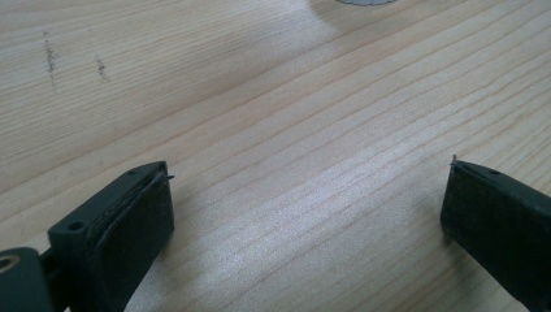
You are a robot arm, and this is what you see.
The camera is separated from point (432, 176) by 10.3 cm.
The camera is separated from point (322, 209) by 9.7 cm.
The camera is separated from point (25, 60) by 13.1 cm.
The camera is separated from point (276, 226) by 9.5 cm.
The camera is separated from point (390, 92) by 12.0 cm.
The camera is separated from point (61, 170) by 10.5 cm.
